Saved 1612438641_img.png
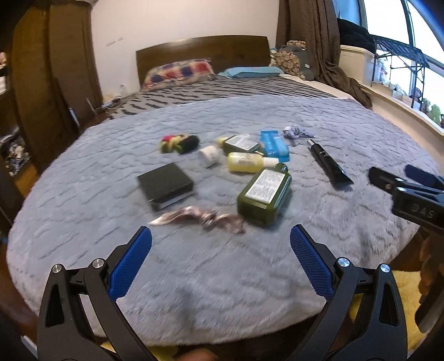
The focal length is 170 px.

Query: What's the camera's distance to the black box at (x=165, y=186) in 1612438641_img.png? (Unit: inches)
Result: 9
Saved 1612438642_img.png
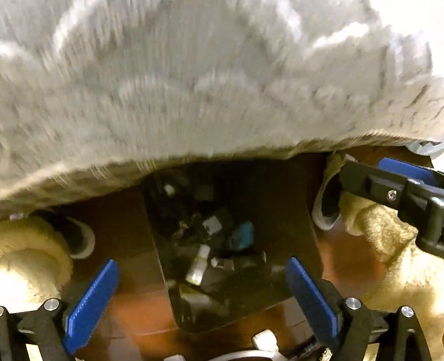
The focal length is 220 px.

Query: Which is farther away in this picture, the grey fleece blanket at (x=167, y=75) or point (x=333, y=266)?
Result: point (x=333, y=266)
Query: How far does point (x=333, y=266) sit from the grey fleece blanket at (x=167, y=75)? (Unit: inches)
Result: 22
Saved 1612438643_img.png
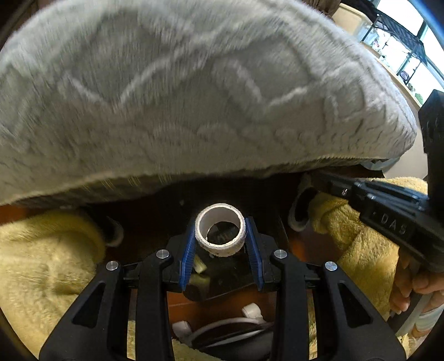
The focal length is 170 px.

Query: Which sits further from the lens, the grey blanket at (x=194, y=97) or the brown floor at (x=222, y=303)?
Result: brown floor
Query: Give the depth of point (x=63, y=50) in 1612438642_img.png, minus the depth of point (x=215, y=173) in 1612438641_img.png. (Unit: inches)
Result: -9
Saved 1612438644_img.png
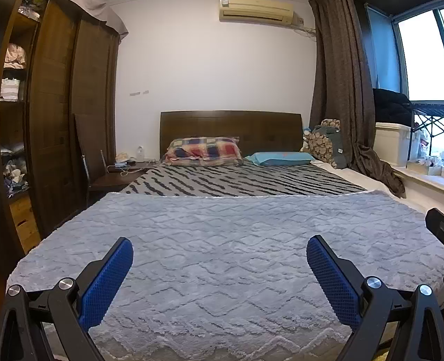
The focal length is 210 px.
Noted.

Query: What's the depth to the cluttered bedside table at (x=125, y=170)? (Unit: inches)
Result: 71
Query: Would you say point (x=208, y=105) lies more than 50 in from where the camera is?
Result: yes
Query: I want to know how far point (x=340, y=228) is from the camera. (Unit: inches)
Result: 25
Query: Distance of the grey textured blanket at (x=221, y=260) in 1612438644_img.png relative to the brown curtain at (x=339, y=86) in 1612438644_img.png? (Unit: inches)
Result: 73
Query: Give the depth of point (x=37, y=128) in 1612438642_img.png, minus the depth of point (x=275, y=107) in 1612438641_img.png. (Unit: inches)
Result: -19
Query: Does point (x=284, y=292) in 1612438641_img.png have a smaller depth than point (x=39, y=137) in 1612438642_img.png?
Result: no
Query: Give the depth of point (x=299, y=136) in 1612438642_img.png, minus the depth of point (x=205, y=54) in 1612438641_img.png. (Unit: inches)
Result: -51
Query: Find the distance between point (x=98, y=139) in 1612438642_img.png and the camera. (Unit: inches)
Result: 4
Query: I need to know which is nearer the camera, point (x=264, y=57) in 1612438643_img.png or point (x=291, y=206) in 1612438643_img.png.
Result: point (x=264, y=57) in 1612438643_img.png
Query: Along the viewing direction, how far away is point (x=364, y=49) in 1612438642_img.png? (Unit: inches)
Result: 3
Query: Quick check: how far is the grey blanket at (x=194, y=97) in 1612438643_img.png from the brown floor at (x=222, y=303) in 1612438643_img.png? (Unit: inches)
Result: 18
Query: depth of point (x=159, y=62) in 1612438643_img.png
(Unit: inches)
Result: 3
